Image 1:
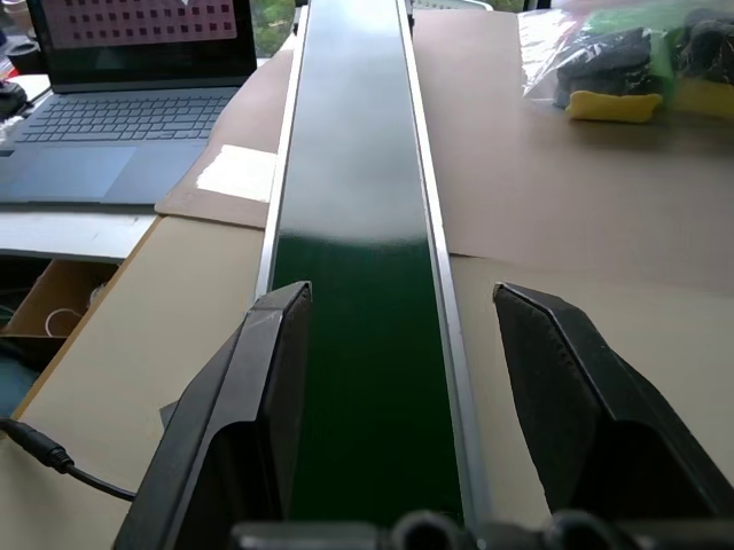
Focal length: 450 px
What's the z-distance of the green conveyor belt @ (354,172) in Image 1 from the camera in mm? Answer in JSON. {"answer_mm": 266}
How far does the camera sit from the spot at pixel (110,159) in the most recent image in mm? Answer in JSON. {"answer_mm": 535}
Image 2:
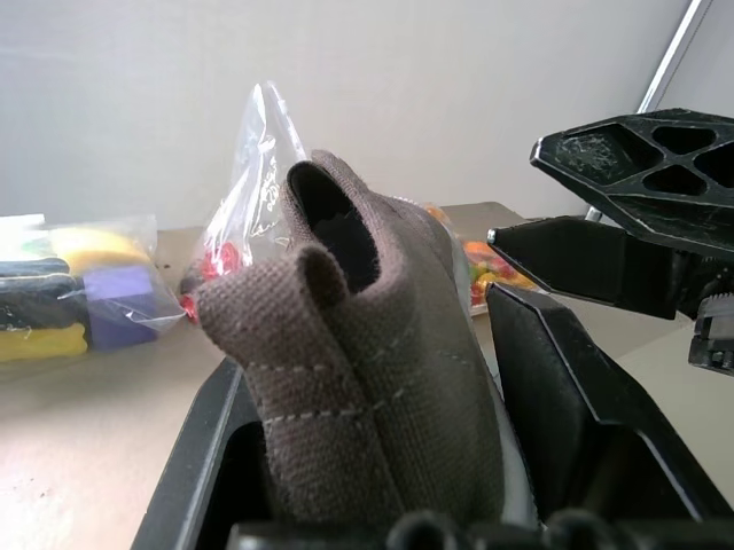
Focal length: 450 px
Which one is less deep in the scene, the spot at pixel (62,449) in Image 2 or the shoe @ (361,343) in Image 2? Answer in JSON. {"answer": "shoe @ (361,343) in Image 2"}
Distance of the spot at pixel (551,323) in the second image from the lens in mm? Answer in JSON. {"answer_mm": 73}
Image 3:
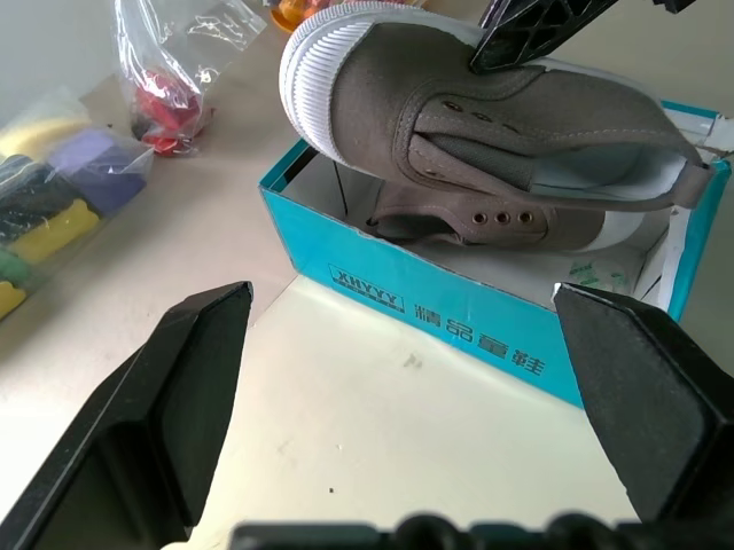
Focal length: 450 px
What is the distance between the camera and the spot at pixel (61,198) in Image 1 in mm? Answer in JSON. {"answer_mm": 501}
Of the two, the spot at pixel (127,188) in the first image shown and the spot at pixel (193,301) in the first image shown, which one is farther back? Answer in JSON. {"answer": "spot at pixel (127,188) in the first image shown"}
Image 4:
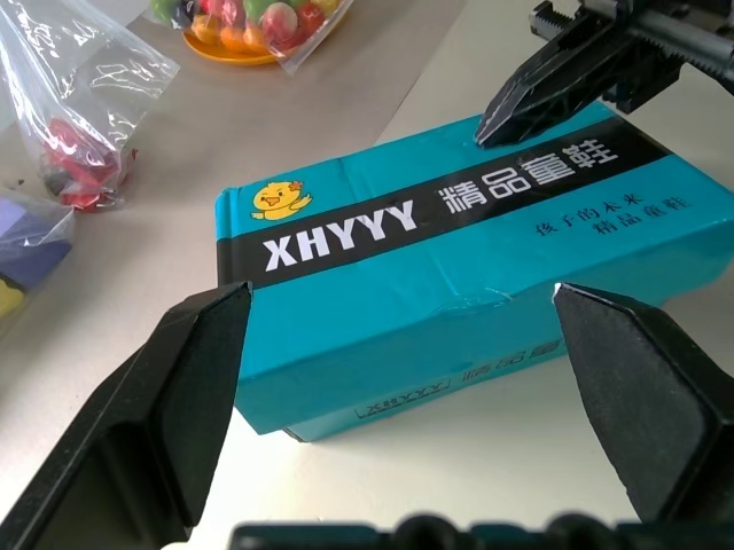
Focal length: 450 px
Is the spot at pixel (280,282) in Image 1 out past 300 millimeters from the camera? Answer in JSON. {"answer": false}
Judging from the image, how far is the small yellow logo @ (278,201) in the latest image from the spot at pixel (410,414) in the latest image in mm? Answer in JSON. {"answer_mm": 143}
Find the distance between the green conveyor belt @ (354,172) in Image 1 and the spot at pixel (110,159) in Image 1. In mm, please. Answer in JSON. {"answer_mm": 409}
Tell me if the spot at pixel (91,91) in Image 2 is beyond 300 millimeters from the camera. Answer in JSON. {"answer": true}
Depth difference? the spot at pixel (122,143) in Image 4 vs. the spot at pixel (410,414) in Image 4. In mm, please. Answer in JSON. {"answer_mm": 59}
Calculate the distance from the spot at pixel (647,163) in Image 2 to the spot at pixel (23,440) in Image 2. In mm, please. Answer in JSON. {"answer_mm": 362}
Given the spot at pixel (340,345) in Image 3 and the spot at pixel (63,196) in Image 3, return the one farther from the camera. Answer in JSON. {"answer": "spot at pixel (63,196) in Image 3"}
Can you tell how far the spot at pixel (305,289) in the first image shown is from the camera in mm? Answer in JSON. {"answer_mm": 98}
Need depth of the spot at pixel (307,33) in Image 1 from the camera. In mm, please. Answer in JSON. {"answer_mm": 382}
